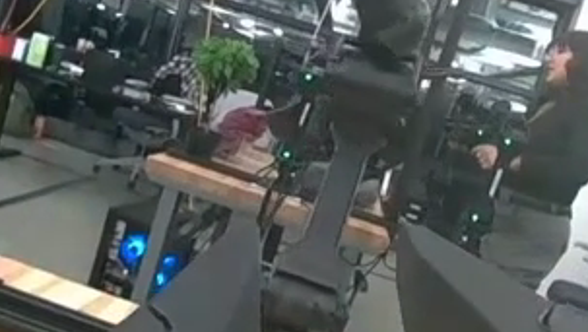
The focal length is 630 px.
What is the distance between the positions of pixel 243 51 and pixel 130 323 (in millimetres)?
2035

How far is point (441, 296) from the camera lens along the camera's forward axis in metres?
0.09

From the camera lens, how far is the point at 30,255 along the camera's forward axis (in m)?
2.93

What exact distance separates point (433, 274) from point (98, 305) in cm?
71.4

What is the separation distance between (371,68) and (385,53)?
17mm

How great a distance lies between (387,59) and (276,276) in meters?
0.23

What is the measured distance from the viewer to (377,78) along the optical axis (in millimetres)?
522

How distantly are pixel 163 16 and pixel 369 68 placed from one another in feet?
14.78

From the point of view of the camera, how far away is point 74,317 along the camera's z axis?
26.98 inches

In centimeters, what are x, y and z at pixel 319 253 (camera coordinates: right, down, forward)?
(2.4, 8.6, 62.4)

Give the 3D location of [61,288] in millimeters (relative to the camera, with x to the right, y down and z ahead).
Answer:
(-283, 148, 758)

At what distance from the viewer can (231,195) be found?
1.84 meters

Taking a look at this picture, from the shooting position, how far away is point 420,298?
0.09 meters

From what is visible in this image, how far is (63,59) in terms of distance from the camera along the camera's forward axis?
167.27 inches

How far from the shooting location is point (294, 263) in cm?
61.9

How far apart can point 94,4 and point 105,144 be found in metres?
1.09

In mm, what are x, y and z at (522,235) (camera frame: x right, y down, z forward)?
(754, 229, 2099)

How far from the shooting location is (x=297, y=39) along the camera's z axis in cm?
477.9
